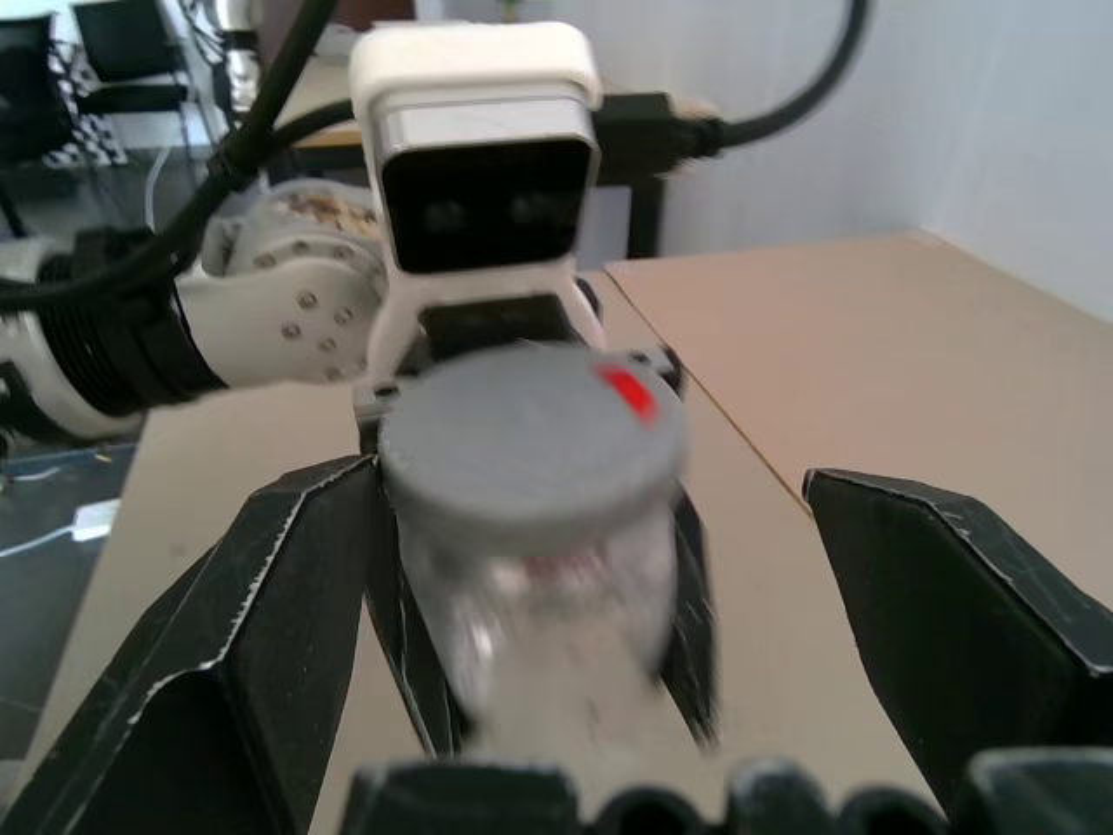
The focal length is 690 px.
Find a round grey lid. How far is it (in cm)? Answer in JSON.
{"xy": [524, 447], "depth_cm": 10.1}
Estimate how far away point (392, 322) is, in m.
0.172
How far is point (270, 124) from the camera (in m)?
0.141
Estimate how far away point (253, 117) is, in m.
0.139
